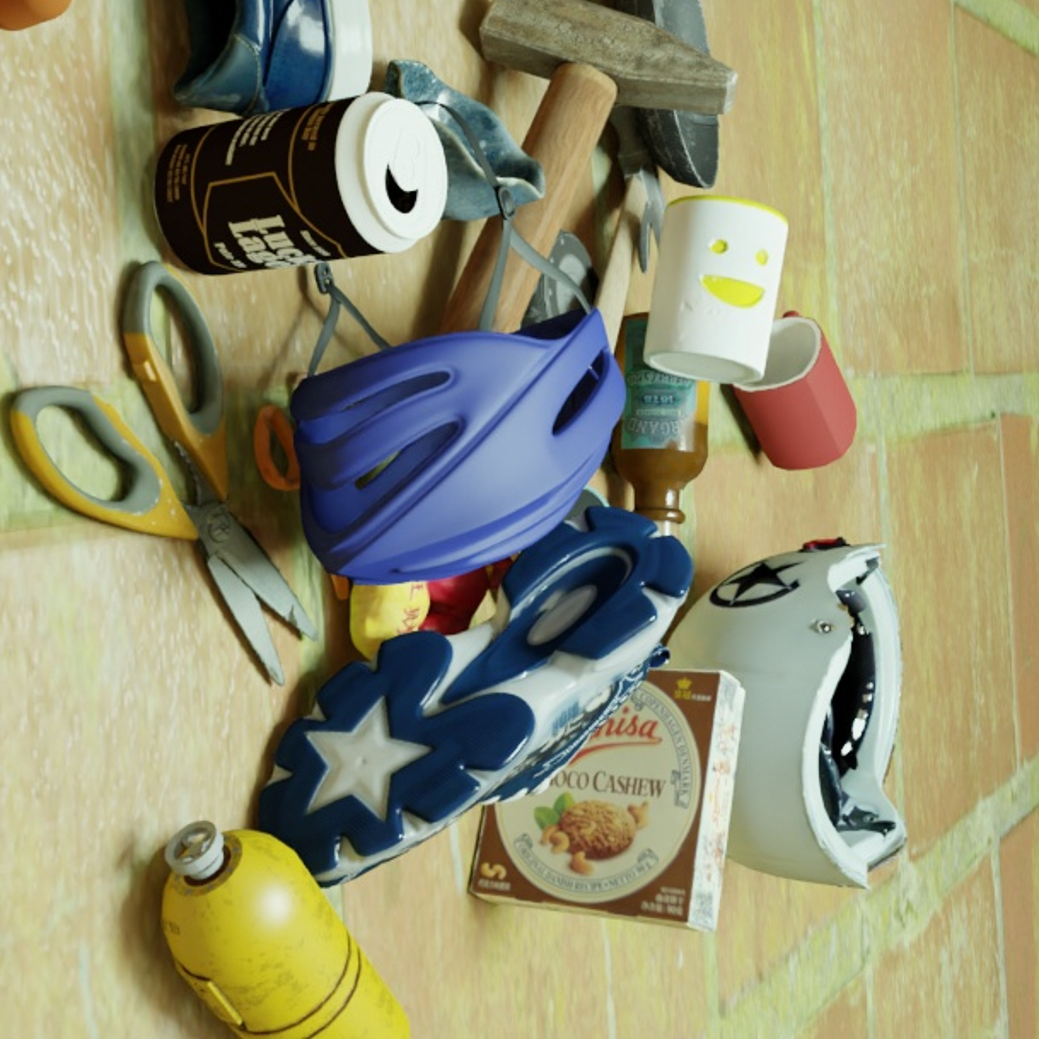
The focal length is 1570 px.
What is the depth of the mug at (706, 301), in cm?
103.3
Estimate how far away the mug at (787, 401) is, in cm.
129.0
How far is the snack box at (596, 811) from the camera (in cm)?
93.2
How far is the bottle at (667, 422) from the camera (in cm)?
109.1
